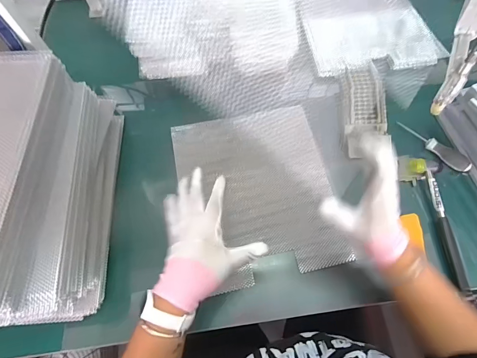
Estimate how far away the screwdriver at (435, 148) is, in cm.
59.0
